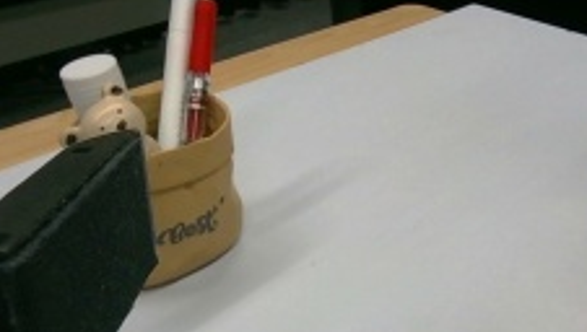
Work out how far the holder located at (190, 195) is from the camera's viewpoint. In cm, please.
Somewhere near 27.4 cm.
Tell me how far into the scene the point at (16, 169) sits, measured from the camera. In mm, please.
Estimated at 400 mm.
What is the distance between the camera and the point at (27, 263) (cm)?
6.8 cm or so.
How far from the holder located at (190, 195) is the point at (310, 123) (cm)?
Somewhere around 18.3 cm.
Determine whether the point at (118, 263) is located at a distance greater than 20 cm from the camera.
no
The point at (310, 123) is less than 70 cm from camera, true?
yes
